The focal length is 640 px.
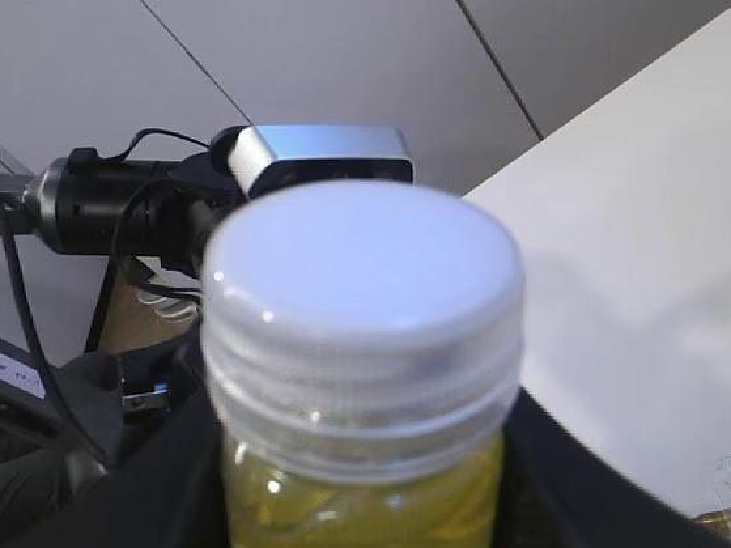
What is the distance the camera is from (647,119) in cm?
70.2

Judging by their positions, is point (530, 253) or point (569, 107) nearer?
point (530, 253)

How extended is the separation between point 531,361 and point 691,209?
200 millimetres

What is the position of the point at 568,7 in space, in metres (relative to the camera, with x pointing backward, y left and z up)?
(-1.055, -0.338, 0.445)

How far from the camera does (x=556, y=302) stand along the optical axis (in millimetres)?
614

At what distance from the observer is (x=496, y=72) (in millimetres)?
1123

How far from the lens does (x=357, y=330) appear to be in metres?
0.069

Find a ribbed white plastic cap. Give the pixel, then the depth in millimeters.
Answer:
(364,301), 72 millimeters

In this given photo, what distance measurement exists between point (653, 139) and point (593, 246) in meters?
0.149

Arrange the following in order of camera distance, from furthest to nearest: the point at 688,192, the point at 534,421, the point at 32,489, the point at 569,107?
1. the point at 32,489
2. the point at 569,107
3. the point at 688,192
4. the point at 534,421

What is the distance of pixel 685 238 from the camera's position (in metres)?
0.569

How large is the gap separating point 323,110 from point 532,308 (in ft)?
2.165

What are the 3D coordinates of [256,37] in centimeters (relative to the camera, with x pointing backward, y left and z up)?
(-104.6, 18.0, 39.2)

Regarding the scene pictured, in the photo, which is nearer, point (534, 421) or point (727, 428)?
point (534, 421)

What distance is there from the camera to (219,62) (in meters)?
1.070

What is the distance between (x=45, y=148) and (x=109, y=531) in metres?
1.226

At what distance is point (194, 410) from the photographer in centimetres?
9.6

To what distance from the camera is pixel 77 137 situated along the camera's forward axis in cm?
113.0
